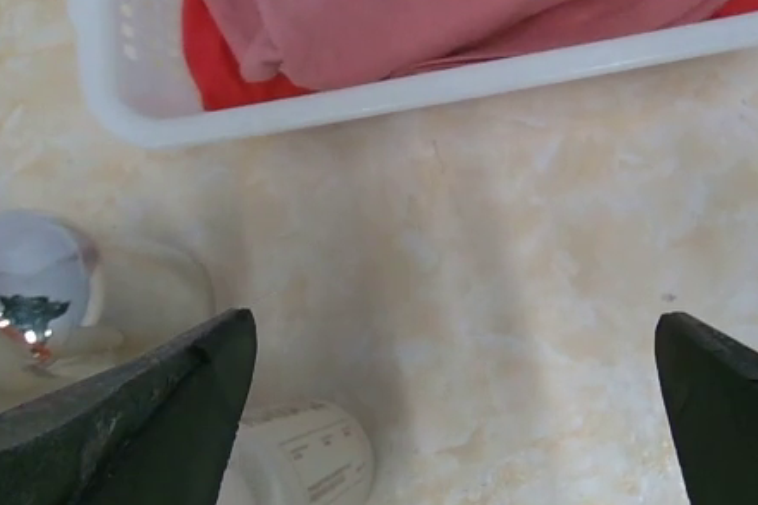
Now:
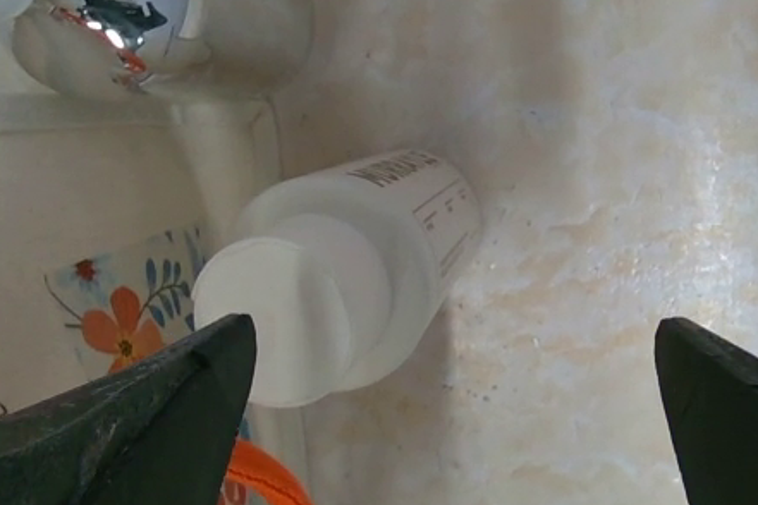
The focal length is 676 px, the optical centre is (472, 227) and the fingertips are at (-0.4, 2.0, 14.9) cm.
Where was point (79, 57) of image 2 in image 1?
out of view
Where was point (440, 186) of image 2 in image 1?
[321, 424]
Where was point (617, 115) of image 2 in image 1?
[476, 343]
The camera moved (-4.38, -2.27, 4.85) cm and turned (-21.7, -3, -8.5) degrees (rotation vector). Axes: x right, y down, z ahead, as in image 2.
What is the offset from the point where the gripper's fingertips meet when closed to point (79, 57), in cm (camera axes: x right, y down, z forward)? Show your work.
Match in image 1: out of view, so can't triangulate
Depth by eye ≈ 20.4 cm
Right of the camera ≈ -12.0 cm
Down from the camera ≈ -5.2 cm
Offset = (right, down, depth) - fingertips = (-12.0, -5.2, 20.4) - (-0.4, 2.0, 14.9) = (-11.6, -7.2, 5.5) cm
Between the fingers? no
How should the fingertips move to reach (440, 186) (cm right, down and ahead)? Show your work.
Match in image 1: (321, 424)
Lens distortion: small
With the camera's turn undone = (321, 424) rotated by (21.7, 3, 8.5) degrees = (354, 142)
Disparity in x = 354 - 440 = -86 px
Pixels from centre = 354 - 472 = -118 px
Depth = (focal length · move right - pixels from centre · move ahead) / disparity = (676 · (-4.38) - (-118) · 4.85) / (-86) = (-2960.88 - (-572.3)) / (-86) = -2388.58 / (-86) = 27.8 cm
Right of the camera = (x - centre x) · depth / focal length = (440 - 472) · 27.8 / 676 = -1.3 cm
Down from the camera = (y - centre y) · depth / focal length = (186 - 227) · 27.8 / 676 = -1.7 cm
Offset = (right, down, depth) - fingertips = (-1.3, -1.7, 27.8) - (-0.4, 2.0, 14.9) = (-0.9, -3.7, 12.9) cm
Between the fingers? no
